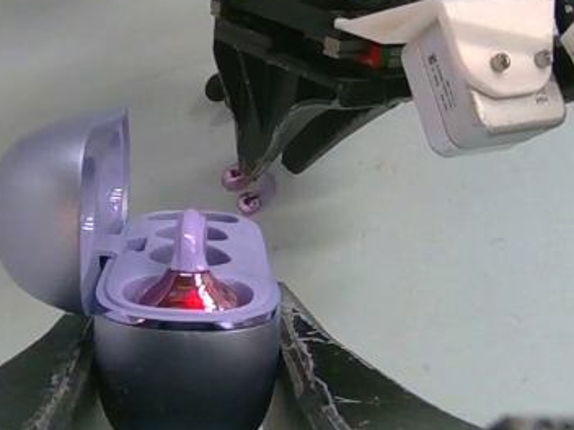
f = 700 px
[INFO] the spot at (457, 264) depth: 34.5 centimeters.
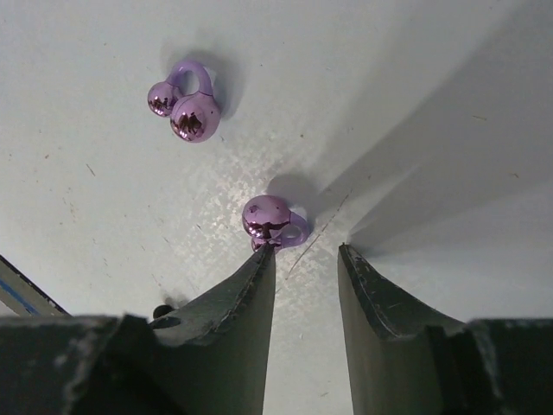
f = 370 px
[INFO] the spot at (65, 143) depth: 20.9 centimeters.
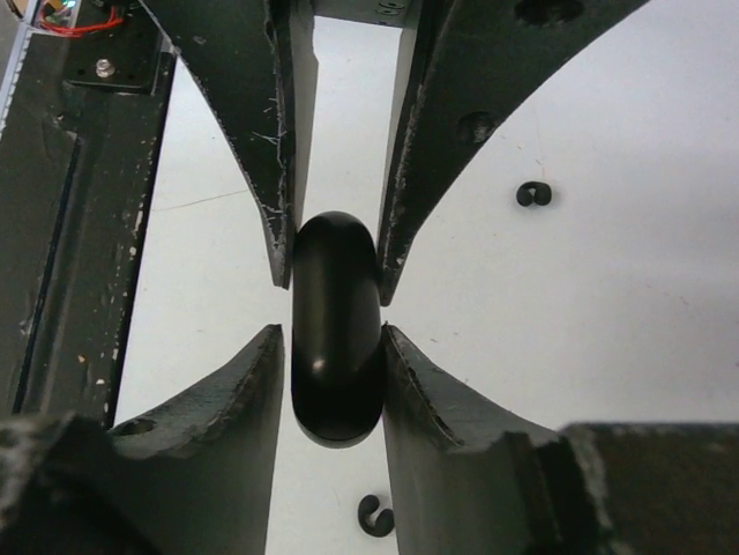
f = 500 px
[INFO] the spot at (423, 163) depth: 10.3 centimeters.
